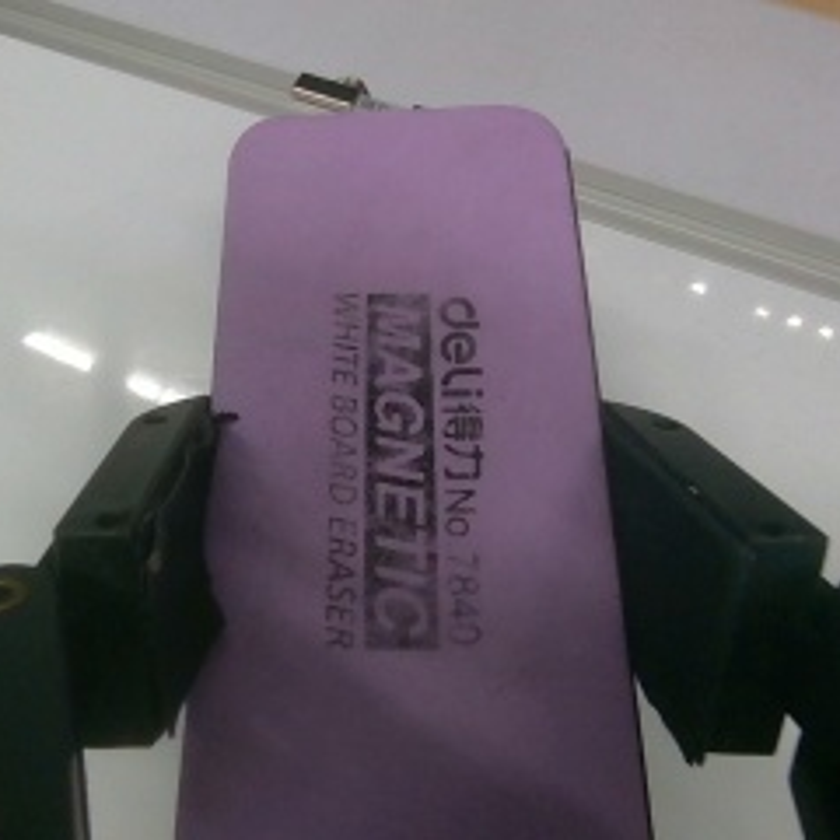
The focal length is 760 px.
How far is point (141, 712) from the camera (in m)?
0.073
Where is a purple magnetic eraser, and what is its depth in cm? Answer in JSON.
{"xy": [411, 708], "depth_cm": 7.7}
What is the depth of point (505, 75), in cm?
23.4
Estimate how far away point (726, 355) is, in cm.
18.0
